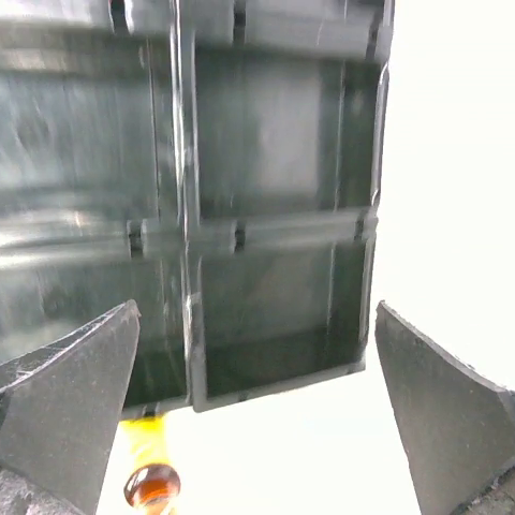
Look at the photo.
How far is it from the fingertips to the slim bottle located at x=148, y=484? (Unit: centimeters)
around 16.8 cm
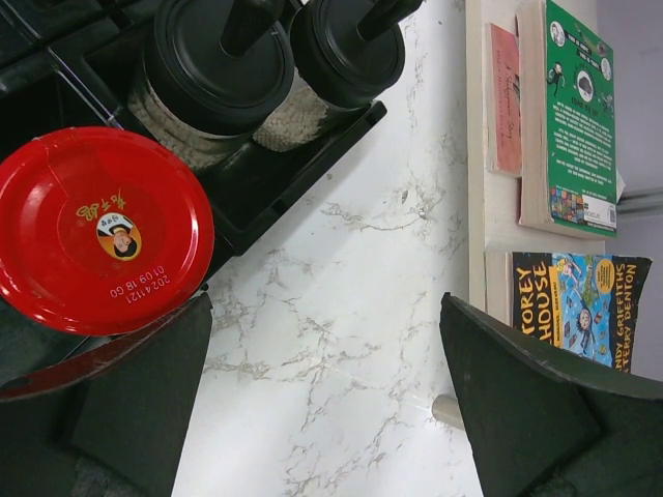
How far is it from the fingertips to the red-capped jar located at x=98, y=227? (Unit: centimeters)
around 7.9 cm
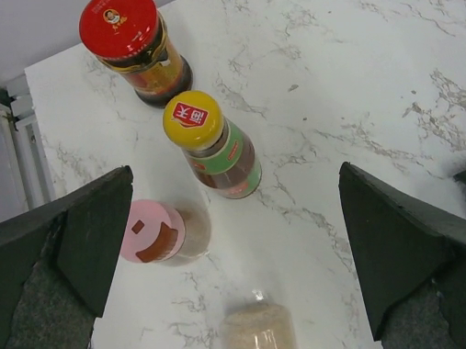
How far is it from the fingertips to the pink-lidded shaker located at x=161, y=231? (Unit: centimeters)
around 14.0 cm
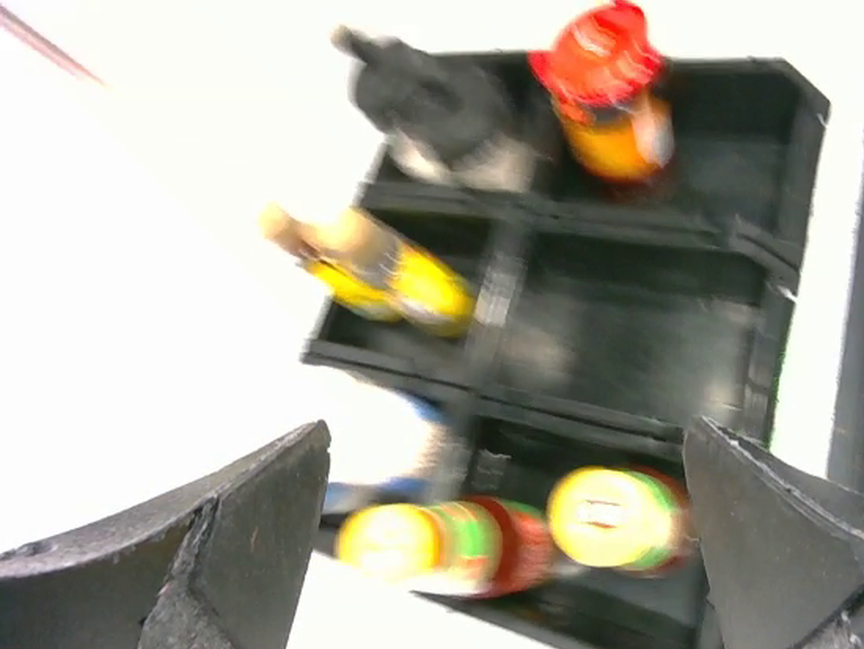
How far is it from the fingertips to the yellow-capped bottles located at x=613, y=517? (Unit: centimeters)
around 8.5 cm
